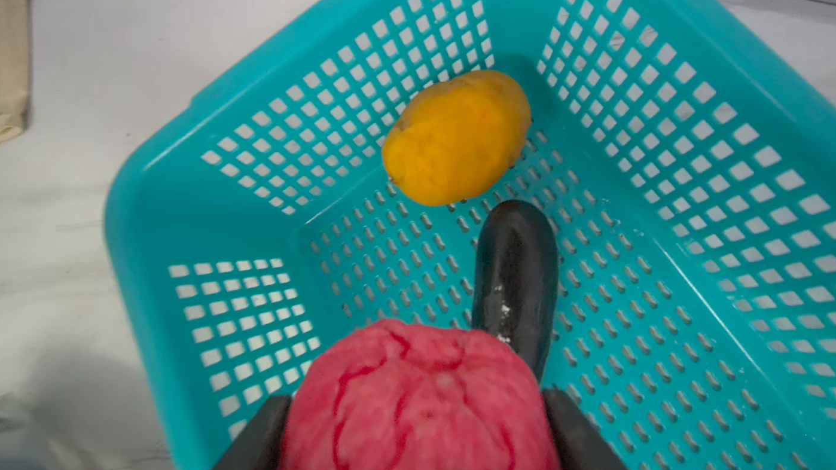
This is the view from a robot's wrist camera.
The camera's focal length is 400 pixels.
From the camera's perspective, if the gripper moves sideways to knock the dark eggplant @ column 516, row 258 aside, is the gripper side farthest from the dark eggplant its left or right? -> left
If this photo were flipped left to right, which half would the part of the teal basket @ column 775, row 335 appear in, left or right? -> left
